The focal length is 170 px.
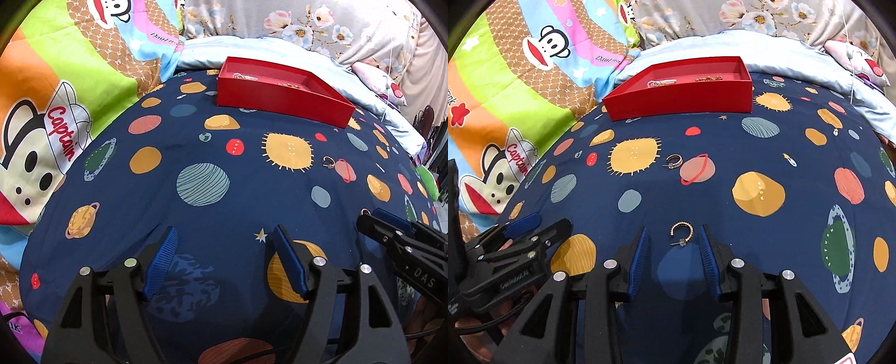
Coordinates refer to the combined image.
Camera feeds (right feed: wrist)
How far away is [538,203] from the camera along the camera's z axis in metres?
0.197

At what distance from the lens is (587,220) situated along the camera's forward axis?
15.9cm

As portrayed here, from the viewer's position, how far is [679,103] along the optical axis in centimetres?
23.1

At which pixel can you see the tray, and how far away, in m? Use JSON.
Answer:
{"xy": [680, 94], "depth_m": 0.219}

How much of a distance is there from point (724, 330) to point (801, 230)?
9.3cm

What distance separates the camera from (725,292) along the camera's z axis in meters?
0.062

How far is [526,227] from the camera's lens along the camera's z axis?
15.4 cm

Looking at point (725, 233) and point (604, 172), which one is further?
point (604, 172)

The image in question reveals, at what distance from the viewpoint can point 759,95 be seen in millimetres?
246

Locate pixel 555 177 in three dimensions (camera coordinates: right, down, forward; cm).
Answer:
(-18.2, -1.6, 22.3)

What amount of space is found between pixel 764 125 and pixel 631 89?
0.283 metres

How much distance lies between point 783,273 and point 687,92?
232 millimetres

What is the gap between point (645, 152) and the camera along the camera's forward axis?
0.203 m

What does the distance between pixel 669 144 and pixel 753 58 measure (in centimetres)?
39.5

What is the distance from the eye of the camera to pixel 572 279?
0.219ft

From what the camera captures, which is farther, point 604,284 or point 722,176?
point 722,176

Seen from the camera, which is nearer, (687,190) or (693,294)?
(693,294)

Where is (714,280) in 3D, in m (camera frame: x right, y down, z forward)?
(0.019, 0.043, 0.072)
